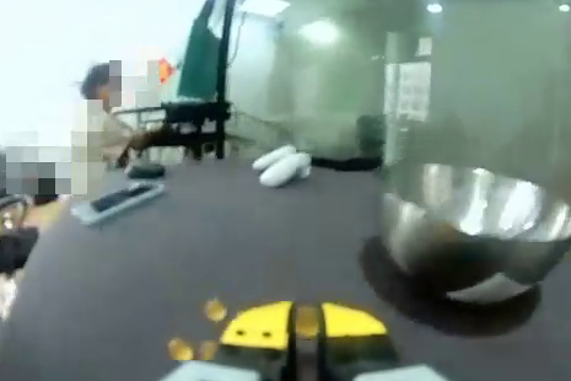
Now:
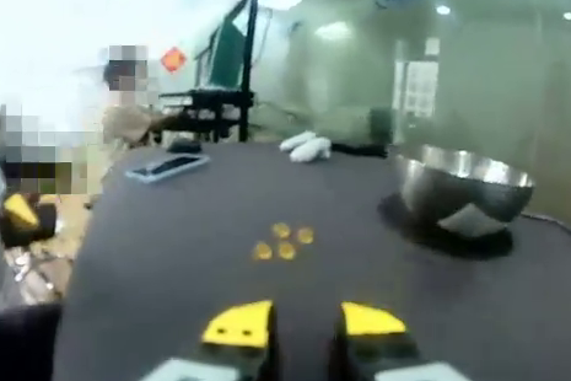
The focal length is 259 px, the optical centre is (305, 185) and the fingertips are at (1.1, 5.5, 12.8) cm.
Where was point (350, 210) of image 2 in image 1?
[328, 246]
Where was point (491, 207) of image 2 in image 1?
[521, 269]
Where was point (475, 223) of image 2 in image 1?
[499, 294]
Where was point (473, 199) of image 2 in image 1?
[494, 268]
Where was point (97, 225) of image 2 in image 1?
[37, 271]
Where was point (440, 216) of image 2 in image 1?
[449, 287]
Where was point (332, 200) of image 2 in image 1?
[308, 233]
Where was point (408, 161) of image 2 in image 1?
[400, 204]
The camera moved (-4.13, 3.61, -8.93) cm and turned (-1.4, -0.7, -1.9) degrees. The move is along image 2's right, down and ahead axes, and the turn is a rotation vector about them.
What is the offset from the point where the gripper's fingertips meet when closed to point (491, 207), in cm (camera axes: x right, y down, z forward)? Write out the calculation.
Same point in image 1: (521, 269)
Lens distortion: too large to triangulate
Depth by eye ≈ 19.8 cm
Right of the camera ≈ 17.6 cm
Down from the camera ≈ 2.0 cm
From the fingertips = (right, down, depth) − fingertips = (17.6, 2.0, 19.8) − (1.1, 5.5, 12.8) = (16.5, -3.5, 7.0) cm
Between the fingers? no
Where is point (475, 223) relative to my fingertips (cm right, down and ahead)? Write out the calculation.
Same point in image 1: (499, 294)
Lens distortion: too large to triangulate
Depth by eye ≈ 21.6 cm
Right of the camera ≈ 16.9 cm
Down from the camera ≈ 3.7 cm
From the fingertips = (right, down, depth) − fingertips = (16.9, 3.7, 21.6) − (1.1, 5.5, 12.8) = (15.8, -1.8, 8.8) cm
Between the fingers? no
